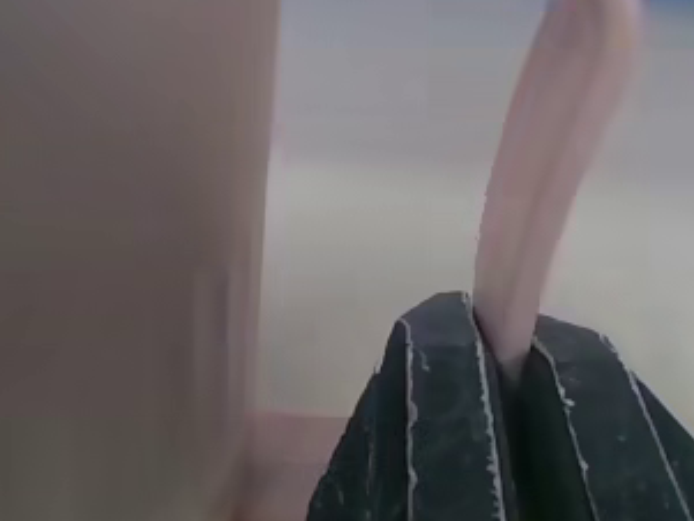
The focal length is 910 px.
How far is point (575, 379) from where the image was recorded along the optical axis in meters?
0.072

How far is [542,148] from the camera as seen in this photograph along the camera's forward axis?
0.073 m

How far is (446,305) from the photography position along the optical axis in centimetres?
8.5

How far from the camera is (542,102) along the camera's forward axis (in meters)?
0.072

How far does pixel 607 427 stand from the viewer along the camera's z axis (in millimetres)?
68

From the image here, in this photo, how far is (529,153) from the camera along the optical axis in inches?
2.93
